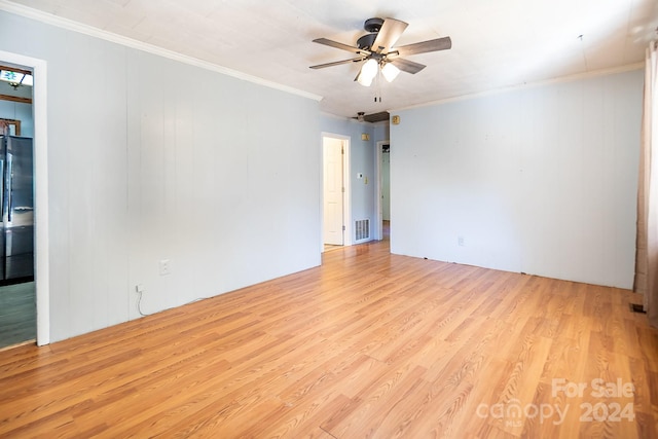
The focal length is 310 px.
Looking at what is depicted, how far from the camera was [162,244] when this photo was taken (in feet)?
9.87

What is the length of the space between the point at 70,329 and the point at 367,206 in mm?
5219

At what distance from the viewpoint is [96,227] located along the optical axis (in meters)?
2.61

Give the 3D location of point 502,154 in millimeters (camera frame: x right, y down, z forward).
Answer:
(2398, -897, 4340)

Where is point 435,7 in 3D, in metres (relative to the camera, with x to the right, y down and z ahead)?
(0.77, -1.54, 2.27)

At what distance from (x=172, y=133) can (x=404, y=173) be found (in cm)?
365

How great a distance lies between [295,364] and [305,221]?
2589mm

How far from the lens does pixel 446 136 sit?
15.9 feet

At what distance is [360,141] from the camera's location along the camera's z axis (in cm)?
643

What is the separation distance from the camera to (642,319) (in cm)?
274

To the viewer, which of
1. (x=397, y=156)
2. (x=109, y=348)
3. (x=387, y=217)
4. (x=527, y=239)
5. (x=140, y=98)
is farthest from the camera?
(x=387, y=217)

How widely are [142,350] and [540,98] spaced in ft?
16.6

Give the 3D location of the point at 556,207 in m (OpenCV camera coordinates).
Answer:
(2.87, -0.16, 3.95)

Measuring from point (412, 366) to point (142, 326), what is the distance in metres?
2.26

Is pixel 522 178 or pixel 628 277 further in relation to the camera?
pixel 522 178

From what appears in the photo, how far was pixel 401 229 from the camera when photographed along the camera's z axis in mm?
5465

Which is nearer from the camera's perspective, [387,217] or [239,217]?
[239,217]

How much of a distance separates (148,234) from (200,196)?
0.62 meters

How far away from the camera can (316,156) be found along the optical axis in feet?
15.3

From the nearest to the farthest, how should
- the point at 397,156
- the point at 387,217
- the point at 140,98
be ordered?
the point at 140,98 < the point at 397,156 < the point at 387,217

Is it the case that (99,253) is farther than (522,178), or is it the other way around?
(522,178)

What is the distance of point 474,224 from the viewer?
465 centimetres

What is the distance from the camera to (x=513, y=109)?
13.8ft
